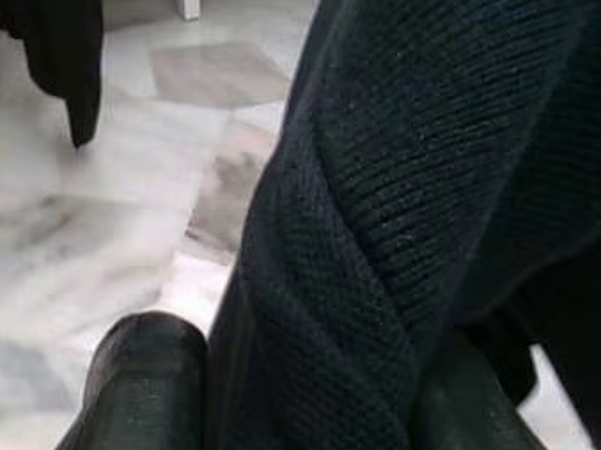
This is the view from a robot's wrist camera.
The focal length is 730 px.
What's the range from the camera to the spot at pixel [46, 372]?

88.5 cm

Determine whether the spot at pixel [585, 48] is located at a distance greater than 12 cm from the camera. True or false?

false

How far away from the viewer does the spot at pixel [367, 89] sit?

6.9 cm

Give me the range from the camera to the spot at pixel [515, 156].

6.7 cm

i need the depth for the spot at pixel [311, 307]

6.3 cm

